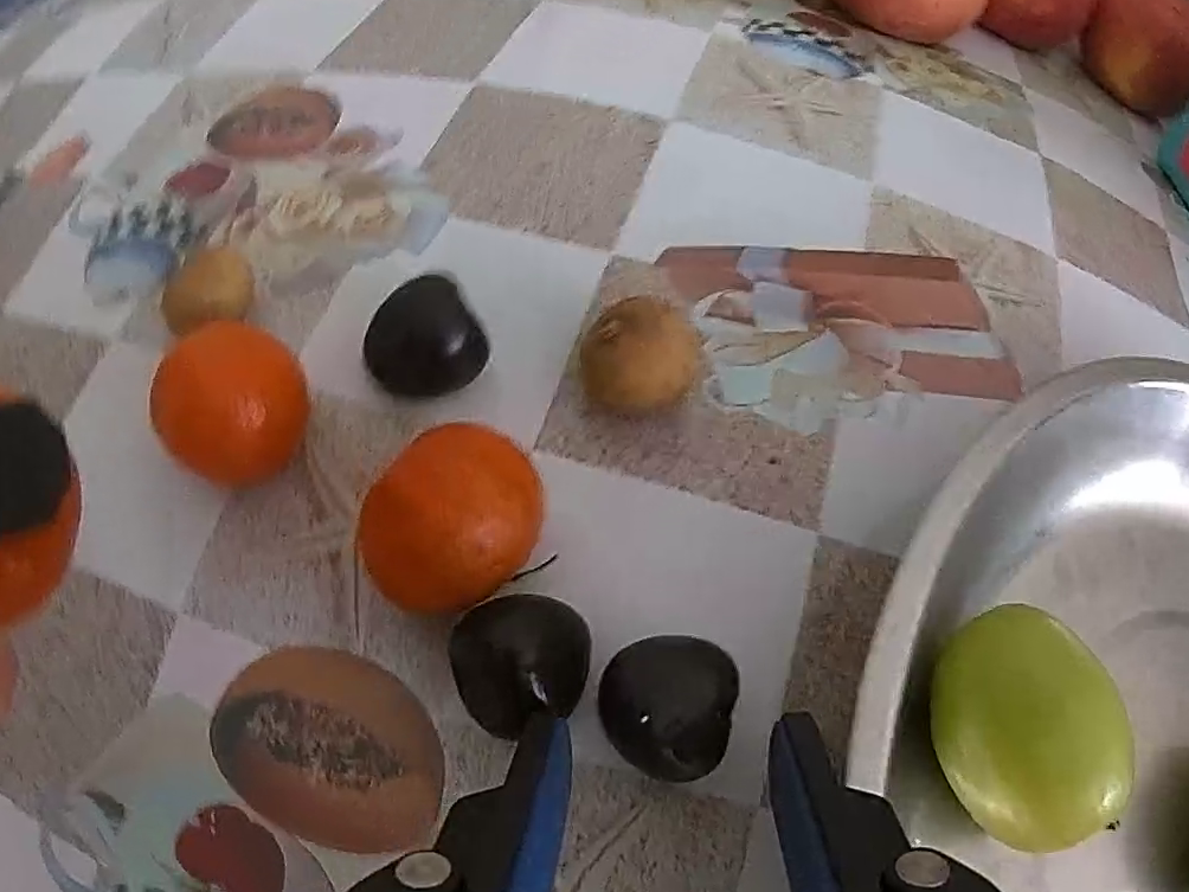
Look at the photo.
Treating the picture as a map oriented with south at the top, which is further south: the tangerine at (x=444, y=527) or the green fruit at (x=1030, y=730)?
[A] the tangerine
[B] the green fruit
[A] the tangerine

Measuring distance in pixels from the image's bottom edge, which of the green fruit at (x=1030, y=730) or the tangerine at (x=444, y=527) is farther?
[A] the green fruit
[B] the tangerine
[B] the tangerine

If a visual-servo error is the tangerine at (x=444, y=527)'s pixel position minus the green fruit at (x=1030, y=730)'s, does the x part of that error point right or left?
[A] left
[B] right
[A] left

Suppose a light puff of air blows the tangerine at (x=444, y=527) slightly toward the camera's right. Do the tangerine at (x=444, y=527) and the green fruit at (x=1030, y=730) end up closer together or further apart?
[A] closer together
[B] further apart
[A] closer together

